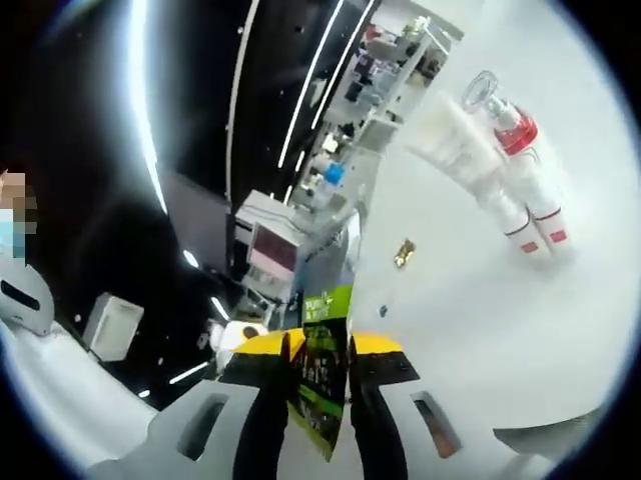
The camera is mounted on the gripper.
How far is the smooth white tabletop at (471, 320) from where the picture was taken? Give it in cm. 19 cm
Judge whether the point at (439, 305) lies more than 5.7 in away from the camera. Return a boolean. True
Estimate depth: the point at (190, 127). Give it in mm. 2084 mm
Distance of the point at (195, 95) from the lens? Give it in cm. 180 cm
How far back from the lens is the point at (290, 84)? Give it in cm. 344 cm
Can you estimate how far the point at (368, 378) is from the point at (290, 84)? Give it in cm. 471 cm
